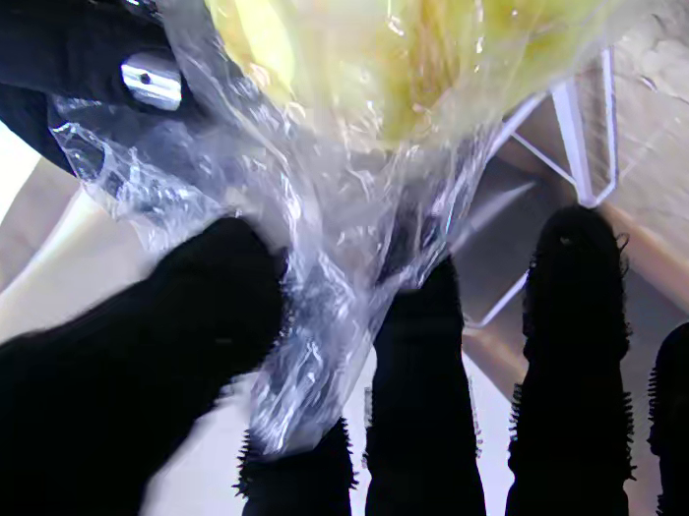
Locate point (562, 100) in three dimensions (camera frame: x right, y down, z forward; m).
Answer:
(0.114, -0.083, 0.275)

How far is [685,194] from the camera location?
1.060 feet

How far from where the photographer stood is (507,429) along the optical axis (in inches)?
19.42

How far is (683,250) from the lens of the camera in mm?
432

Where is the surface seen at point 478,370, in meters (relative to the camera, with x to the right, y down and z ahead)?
(0.139, 0.116, 0.537)

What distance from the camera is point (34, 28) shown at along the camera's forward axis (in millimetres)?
148

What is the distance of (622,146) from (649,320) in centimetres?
20.6

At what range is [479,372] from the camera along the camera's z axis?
0.535m

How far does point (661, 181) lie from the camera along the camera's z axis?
13.43 inches

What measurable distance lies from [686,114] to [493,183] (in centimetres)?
38.2

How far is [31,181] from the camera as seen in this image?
111.2 cm

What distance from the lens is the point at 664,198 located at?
0.360 metres

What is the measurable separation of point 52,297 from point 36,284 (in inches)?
2.42

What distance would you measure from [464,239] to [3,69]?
0.504 m

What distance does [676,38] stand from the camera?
0.627ft

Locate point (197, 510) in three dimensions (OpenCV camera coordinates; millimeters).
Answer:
(-175, 307, 666)

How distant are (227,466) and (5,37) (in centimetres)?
60.3
